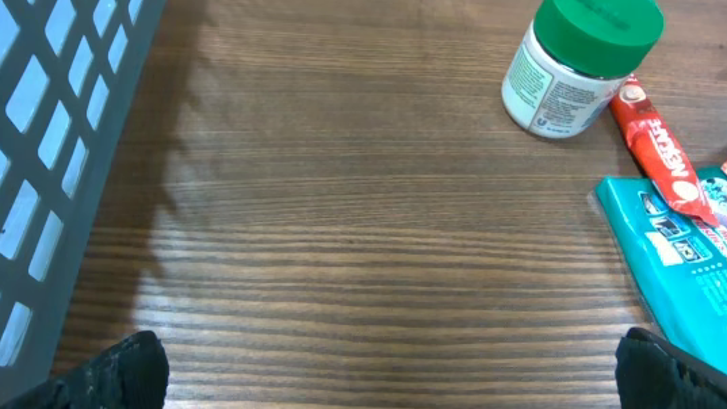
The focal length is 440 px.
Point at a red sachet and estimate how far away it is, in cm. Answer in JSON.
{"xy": [653, 142], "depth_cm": 28.7}
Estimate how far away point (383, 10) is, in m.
0.341
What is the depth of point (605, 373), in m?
0.225
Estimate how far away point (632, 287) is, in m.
0.251
